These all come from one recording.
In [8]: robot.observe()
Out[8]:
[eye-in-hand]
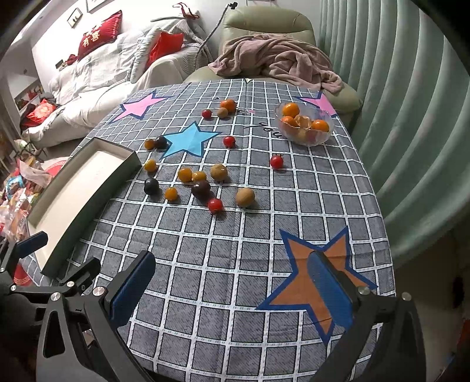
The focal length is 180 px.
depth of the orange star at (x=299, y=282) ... 7 inches
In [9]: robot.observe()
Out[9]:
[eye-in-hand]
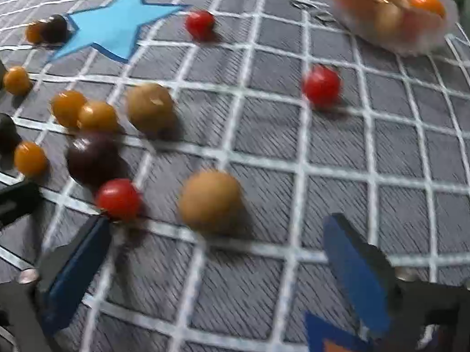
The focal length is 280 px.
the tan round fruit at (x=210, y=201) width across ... 1 inch
